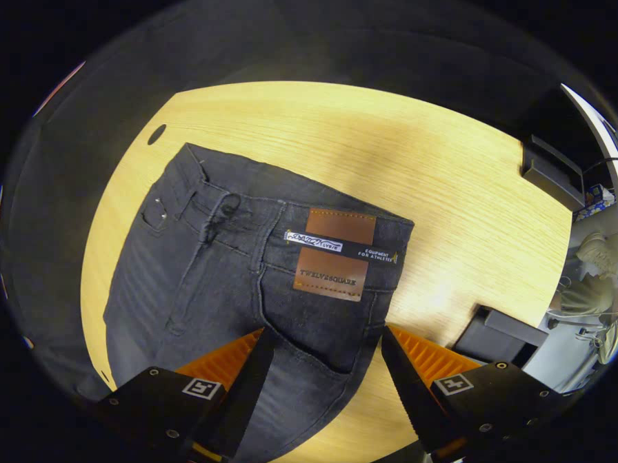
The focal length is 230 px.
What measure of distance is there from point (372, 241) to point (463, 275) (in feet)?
0.251

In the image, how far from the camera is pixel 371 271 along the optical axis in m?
0.131

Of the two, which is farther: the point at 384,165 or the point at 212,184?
the point at 212,184

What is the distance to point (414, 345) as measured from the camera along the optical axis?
10.4 centimetres

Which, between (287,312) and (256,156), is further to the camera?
(256,156)

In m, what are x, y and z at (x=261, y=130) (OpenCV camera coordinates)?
(-0.056, -0.133, 0.228)

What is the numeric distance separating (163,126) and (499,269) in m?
0.583

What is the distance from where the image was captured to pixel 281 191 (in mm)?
179

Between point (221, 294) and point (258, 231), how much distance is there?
0.213ft

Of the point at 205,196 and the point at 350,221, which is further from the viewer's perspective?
the point at 205,196

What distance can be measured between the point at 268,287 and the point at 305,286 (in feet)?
0.088

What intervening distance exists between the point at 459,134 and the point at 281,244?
0.196m

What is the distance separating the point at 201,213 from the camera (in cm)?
20.2

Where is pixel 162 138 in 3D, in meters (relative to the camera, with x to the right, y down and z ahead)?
(-0.285, -0.208, 0.323)

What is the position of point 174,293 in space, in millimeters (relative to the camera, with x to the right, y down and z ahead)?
(-138, 70, 187)

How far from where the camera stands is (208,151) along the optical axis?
0.244 metres

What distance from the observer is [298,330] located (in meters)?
0.139

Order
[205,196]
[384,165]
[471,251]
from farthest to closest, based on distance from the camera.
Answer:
[205,196], [384,165], [471,251]

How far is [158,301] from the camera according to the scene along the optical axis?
0.199 metres

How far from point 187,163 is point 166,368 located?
289mm

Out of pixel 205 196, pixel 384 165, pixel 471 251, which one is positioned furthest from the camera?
pixel 205 196

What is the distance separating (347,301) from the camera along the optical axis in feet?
0.437

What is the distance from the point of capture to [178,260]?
7.78 inches
